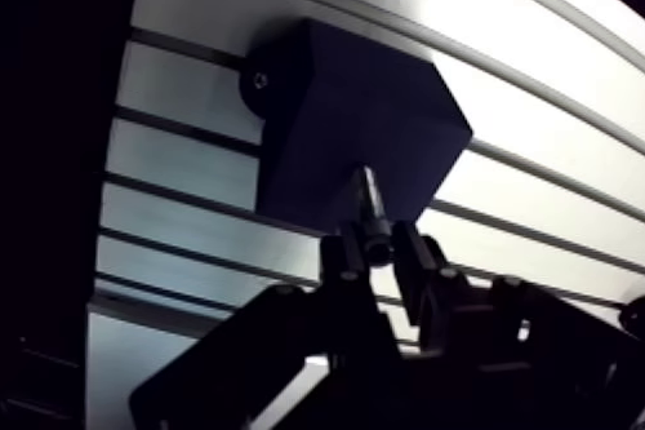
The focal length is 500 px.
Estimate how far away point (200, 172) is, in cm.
30.0
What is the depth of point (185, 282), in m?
0.364
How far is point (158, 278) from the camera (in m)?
0.362
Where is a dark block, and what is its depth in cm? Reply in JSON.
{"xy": [354, 100], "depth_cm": 19.1}
